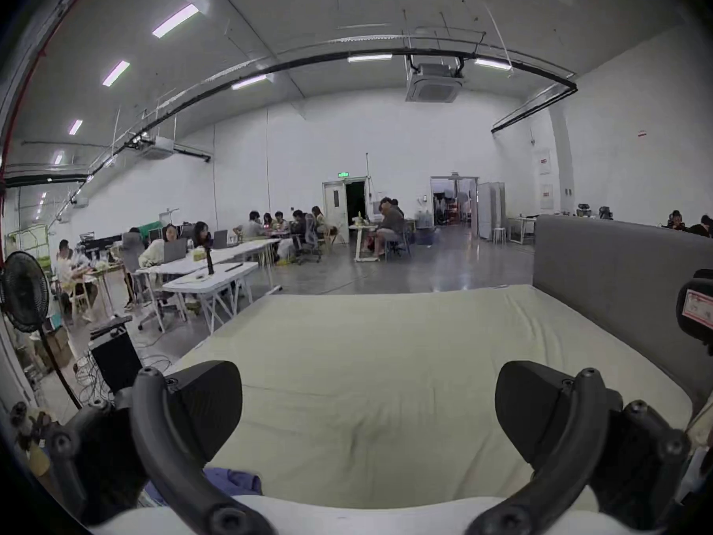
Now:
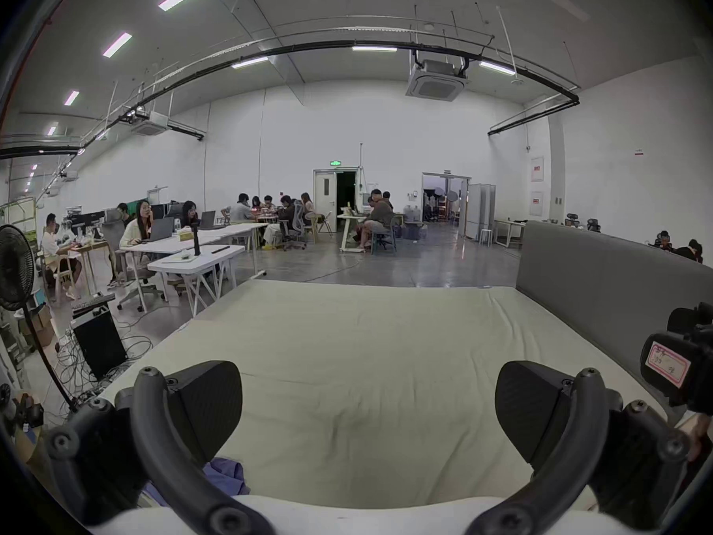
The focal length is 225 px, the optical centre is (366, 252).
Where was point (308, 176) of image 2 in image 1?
[318, 189]
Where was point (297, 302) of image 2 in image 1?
[312, 314]
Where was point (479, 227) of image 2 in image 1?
[492, 226]
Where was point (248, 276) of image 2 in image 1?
[264, 292]
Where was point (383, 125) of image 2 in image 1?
[387, 133]
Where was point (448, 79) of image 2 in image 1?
[446, 81]
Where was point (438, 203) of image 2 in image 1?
[448, 206]
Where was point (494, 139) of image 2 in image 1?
[498, 136]
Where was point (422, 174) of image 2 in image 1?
[430, 178]
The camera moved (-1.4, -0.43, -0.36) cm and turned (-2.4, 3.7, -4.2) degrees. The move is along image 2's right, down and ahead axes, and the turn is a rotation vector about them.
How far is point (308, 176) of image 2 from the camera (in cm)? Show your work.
Same point in image 1: (318, 189)
Lens distortion: small
Without the rotation = (318, 189) rotated by (2.4, -3.7, 4.2) degrees = (307, 174)
Shift in y = 174 - 176 = -2 px, too small to triangulate
Depth: about 687.0 cm
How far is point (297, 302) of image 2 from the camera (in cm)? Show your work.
Same point in image 1: (312, 314)
Lens distortion: small
Without the rotation = (312, 314) rotated by (2.4, -3.7, 4.2) degrees = (293, 300)
Shift in x = 293 - 297 = -4 px, too small to triangulate
Depth: about 122.1 cm
